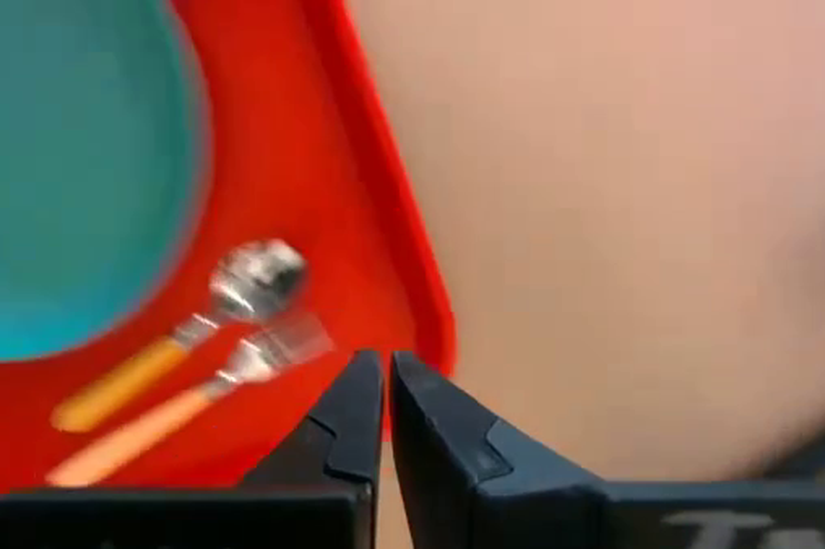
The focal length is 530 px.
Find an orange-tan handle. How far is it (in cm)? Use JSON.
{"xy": [85, 408], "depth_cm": 38.4}
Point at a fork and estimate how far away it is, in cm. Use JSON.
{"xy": [291, 341], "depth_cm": 38.7}
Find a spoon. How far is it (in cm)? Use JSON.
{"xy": [259, 275], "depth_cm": 36.8}
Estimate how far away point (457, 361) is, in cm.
40.4
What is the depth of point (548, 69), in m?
0.37
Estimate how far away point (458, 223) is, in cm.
38.5
